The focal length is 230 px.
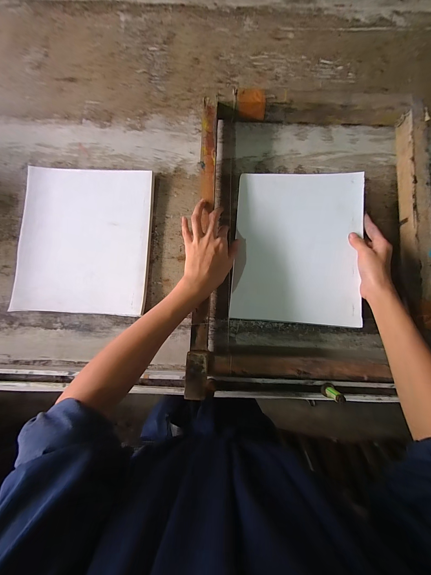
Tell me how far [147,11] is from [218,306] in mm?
659

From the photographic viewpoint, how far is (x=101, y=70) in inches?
18.83

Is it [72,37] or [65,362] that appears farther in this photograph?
[72,37]

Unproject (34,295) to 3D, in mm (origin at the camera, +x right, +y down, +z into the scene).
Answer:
(-317, 16, 406)

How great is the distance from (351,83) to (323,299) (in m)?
0.459

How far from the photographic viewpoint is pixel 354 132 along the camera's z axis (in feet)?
1.471

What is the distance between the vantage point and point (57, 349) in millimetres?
413

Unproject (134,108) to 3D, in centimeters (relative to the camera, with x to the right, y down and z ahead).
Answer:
(-16.6, -36.8, 47.1)

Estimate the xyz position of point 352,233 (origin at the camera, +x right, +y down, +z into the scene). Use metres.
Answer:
(0.237, -0.093, 0.385)

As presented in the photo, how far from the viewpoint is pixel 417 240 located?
37.5 centimetres

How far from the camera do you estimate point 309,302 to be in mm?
394

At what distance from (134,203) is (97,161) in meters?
0.125

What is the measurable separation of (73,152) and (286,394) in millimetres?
601

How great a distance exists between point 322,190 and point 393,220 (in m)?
0.152

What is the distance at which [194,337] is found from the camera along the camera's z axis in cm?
36.5

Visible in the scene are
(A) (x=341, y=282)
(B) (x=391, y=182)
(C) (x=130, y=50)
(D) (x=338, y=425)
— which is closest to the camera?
(A) (x=341, y=282)

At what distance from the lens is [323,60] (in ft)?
1.546

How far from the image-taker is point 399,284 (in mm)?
403

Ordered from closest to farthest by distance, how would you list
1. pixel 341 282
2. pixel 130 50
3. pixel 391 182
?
pixel 341 282
pixel 391 182
pixel 130 50

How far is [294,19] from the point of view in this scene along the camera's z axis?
1.587 feet

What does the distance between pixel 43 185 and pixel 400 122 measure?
686 millimetres

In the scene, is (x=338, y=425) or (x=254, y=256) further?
(x=338, y=425)
